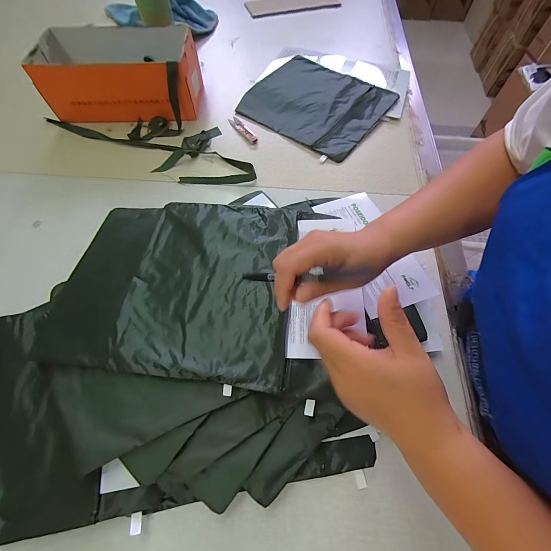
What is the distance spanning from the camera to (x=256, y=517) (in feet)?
1.01

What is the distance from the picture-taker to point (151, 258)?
1.377 feet

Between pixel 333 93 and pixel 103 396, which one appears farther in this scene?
pixel 333 93

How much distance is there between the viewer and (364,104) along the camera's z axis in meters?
0.65

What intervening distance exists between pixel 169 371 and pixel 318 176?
42.7 centimetres

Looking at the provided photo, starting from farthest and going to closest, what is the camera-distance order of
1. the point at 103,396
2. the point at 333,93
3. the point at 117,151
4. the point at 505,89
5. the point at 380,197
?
the point at 505,89, the point at 333,93, the point at 117,151, the point at 380,197, the point at 103,396

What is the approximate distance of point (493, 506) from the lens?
18.2cm

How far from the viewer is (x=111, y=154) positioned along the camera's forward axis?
1.933 ft

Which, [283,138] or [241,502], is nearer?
[241,502]

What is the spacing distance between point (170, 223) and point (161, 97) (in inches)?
12.34

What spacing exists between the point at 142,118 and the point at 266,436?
656 mm

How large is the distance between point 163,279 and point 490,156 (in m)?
0.42

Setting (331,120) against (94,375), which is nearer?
(94,375)

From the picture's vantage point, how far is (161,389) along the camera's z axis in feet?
1.11

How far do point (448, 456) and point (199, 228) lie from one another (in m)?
0.39

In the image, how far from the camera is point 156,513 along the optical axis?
12.16 inches

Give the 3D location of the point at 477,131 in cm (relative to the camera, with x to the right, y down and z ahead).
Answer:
(131.3, -93.2, 183.0)

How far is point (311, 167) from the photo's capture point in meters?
0.56

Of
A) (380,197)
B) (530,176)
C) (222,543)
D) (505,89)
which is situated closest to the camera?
(530,176)

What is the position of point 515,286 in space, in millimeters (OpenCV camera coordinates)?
(158, 7, 185)

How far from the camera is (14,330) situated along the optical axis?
40.1 cm

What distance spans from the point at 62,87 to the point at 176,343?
1.840 ft

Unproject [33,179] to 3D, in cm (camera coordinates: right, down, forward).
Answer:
(-45.3, -18.0, 52.8)
